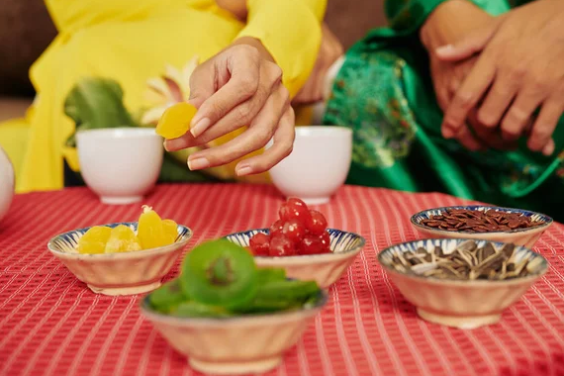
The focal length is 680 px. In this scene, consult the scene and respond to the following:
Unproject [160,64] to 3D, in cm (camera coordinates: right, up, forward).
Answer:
(-29, 30, 163)

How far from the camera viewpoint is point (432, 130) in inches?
62.4

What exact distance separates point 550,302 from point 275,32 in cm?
81

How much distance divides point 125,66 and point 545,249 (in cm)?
111

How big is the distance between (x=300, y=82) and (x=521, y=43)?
439 millimetres

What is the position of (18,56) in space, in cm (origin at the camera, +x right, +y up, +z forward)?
(-92, 46, 237)

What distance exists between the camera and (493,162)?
1.54 m

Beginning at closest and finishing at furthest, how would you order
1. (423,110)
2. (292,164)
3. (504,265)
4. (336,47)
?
(504,265) < (292,164) < (423,110) < (336,47)

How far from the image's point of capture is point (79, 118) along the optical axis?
1561mm

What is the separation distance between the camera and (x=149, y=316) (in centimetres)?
47

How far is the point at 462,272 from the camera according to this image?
0.57 metres

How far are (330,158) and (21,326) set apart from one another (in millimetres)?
625

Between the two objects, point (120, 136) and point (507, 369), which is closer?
point (507, 369)

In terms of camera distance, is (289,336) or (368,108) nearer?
(289,336)

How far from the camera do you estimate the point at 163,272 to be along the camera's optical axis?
0.68 m

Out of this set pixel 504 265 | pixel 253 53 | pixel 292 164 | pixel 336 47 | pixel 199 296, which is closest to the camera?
pixel 199 296

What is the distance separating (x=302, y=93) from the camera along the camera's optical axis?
6.03 feet

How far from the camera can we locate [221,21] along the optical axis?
167 centimetres

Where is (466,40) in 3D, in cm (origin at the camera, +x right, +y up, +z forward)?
(36, 29, 134)

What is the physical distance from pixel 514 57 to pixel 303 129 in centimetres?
44

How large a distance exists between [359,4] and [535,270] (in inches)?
75.5

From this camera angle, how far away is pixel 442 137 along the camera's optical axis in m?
1.58

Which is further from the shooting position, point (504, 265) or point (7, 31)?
point (7, 31)
